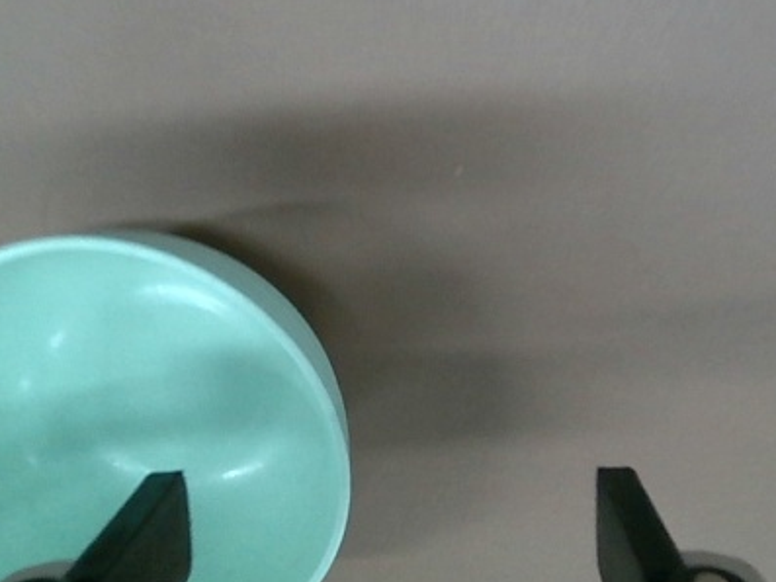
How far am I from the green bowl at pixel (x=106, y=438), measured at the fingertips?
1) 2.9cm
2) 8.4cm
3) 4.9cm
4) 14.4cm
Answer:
4)
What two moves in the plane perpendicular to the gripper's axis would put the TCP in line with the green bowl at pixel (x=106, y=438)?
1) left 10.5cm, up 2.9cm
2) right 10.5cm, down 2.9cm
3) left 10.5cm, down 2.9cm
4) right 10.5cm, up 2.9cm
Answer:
3)
